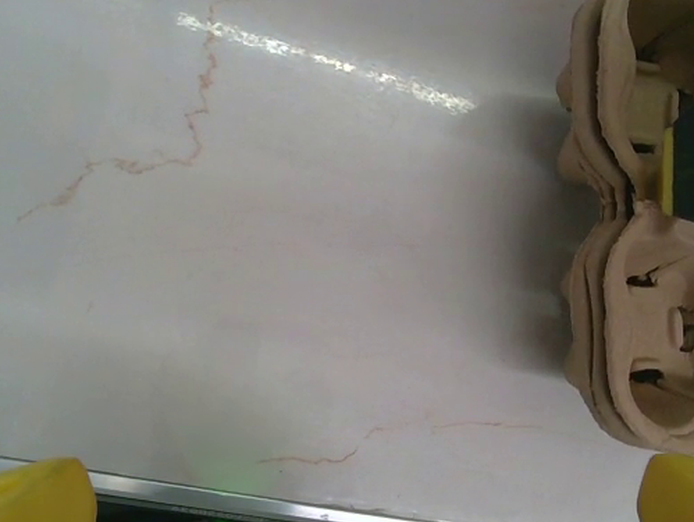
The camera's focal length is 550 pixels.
The z-distance from the camera to the bare table near column 257, row 226 is 27.5 centimeters.
From the lens, pixel column 54, row 169 is about 25.9 centimeters away.
The estimated depth of pixel column 486, row 66 from the camera is 31.5 centimeters.
